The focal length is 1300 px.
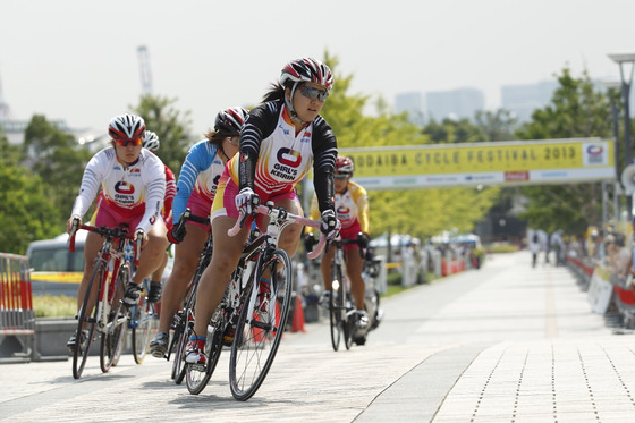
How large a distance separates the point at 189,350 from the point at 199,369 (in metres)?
0.13

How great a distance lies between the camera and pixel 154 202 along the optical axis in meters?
9.83

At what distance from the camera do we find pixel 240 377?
23.1 feet

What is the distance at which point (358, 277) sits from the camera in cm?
1360

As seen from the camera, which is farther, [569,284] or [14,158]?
[14,158]

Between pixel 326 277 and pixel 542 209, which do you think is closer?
pixel 326 277

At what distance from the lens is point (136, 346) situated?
10.9m

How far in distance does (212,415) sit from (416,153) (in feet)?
147

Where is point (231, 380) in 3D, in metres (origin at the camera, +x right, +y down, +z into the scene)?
(-0.46, 0.91, 7.01)

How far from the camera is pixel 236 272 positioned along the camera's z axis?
738 centimetres

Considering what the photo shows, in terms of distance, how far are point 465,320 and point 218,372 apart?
69.1ft

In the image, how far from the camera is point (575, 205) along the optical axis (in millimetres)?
71988

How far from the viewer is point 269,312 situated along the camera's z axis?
6.98 m

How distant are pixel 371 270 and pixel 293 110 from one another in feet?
24.7

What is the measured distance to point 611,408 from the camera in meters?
5.86

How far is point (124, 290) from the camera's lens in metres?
9.97

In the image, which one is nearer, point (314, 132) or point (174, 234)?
point (314, 132)

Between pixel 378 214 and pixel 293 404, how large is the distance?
153 ft

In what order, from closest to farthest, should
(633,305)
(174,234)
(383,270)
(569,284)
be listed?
(174,234), (633,305), (383,270), (569,284)

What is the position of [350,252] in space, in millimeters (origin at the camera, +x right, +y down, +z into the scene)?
(347, 424, 13532)

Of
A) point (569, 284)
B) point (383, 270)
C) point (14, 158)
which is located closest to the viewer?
point (383, 270)

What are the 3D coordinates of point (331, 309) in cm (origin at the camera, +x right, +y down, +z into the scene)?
(15, 100, 1343)

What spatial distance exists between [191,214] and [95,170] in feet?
3.37
